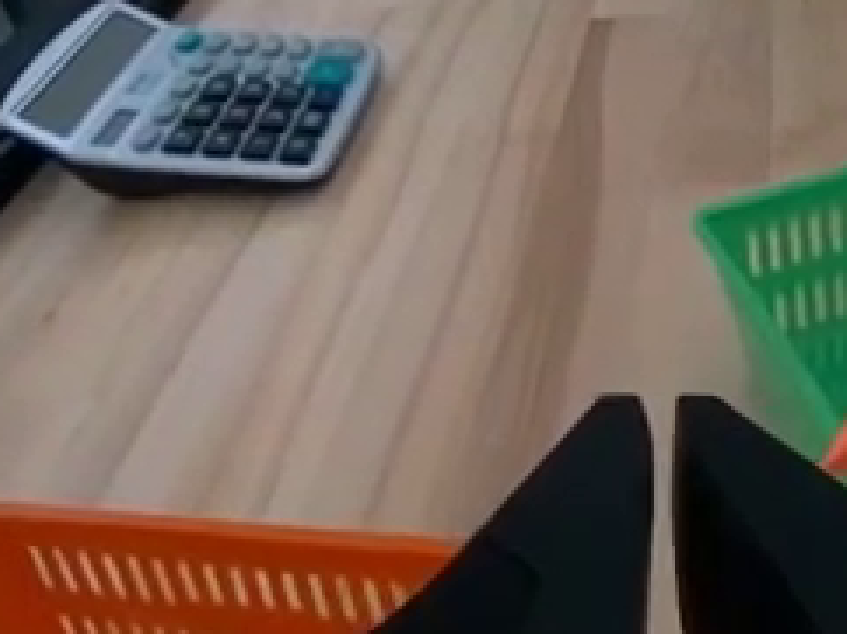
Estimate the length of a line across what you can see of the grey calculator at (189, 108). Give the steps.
True size ~ 15.4 cm
Edge pixels: (14, 81), (353, 134)
Size in the image = sqrt((353 - 14)**2 + (134 - 81)**2) = 343 px
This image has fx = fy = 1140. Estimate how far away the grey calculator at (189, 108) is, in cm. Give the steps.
Depth = focal length * true size / size in the image = 1140 * 15.4 / 343 = 51.2 cm
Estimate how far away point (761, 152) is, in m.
0.468
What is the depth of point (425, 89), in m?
0.547
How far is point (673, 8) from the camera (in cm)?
58.3
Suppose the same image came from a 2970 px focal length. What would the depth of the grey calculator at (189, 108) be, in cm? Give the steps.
Depth = focal length * true size / size in the image = 2970 * 15.4 / 343 = 133.3 cm
